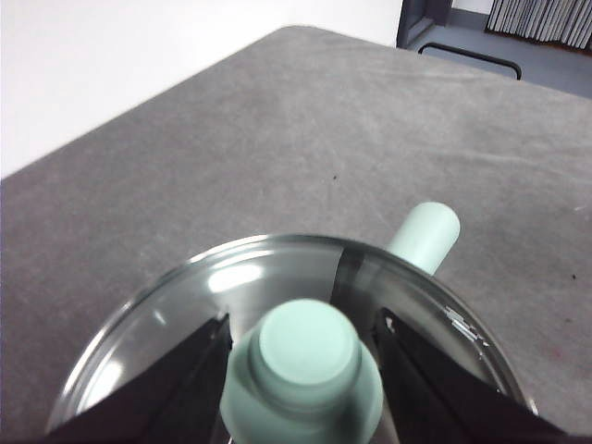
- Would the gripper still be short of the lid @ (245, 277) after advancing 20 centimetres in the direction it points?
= No.
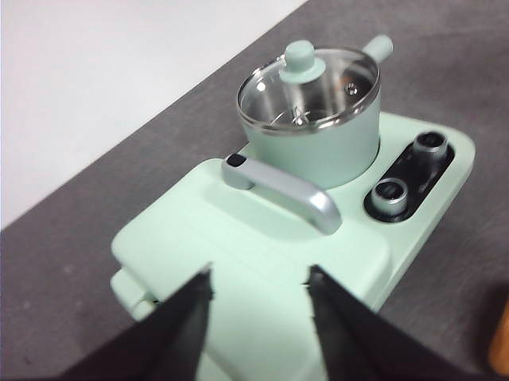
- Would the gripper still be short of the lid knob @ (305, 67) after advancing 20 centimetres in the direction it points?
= Yes.
